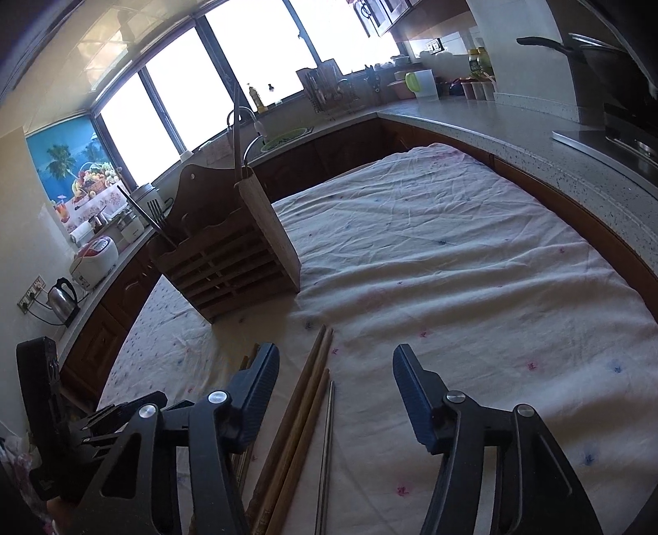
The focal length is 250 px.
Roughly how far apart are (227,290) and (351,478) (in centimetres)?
23.5

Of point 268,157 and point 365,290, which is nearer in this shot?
point 365,290

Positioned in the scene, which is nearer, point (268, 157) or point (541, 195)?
point (541, 195)

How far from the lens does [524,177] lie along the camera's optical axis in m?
0.263

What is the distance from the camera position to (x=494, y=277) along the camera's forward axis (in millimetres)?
191

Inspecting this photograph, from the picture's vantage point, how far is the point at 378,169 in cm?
46.9

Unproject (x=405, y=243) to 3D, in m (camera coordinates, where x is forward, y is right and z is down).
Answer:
(0.275, 0.080, -0.043)

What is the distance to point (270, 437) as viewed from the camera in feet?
0.546

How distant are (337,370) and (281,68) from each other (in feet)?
6.636

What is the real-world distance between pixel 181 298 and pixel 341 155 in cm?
105.8

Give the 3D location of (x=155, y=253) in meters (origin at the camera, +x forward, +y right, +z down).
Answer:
(0.242, -0.210, -0.034)

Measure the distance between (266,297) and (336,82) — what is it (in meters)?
1.498

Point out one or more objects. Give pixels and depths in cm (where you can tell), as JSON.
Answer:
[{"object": "metal chopstick", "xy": [327, 445], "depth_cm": 14.7}, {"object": "kettle", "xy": [62, 301]}, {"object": "rice cooker", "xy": [95, 259]}, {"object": "counter", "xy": [494, 124], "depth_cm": 36.0}, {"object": "sink", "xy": [284, 136]}]

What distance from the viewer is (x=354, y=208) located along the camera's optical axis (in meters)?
0.383

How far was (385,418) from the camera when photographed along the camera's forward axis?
14.9 cm

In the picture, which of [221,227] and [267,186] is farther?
[267,186]

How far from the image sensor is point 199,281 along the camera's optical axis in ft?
0.879

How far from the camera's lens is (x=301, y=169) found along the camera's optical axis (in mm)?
1203
